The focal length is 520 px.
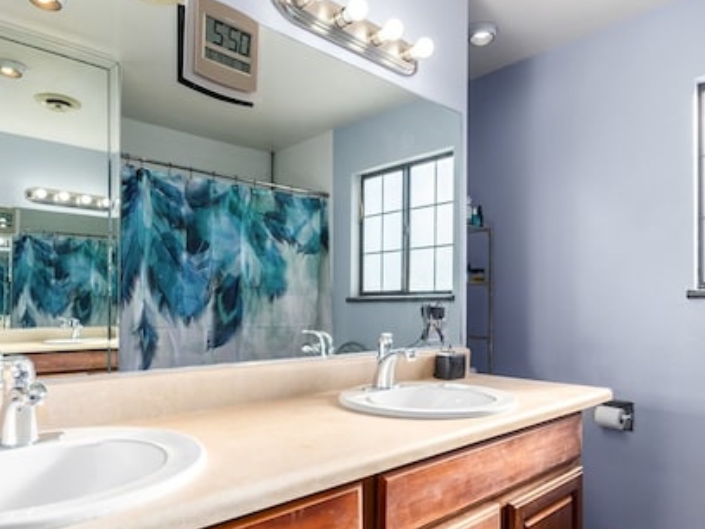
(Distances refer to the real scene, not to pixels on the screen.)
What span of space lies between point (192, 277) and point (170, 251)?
0.09 metres

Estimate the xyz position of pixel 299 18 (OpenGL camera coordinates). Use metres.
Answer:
(-0.16, 0.74, -1.63)

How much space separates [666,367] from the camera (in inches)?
85.8

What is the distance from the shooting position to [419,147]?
2.05 m

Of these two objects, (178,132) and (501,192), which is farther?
(501,192)

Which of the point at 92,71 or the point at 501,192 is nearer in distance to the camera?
the point at 92,71

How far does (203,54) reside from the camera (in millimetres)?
1415

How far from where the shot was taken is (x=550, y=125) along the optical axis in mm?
2658

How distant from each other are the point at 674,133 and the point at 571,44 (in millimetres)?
718

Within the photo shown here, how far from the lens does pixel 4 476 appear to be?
2.79 ft

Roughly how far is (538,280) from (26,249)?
2.24m

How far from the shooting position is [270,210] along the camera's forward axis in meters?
1.57

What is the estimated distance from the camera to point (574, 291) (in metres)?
2.49

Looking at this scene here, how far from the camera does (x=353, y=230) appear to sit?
179 centimetres

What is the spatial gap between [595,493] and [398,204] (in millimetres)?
1694

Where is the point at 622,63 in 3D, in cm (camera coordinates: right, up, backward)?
(124, 91, -243)

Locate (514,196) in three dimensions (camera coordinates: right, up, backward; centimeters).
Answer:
(86, 35, -276)

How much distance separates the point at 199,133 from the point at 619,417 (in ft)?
6.54

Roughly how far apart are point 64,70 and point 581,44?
2.32 meters

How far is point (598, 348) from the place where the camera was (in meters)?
2.39

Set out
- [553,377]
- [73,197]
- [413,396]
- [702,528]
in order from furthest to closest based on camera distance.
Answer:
[553,377] → [702,528] → [413,396] → [73,197]

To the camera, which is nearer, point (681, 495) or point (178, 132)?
point (178, 132)

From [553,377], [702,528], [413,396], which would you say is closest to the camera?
[413,396]
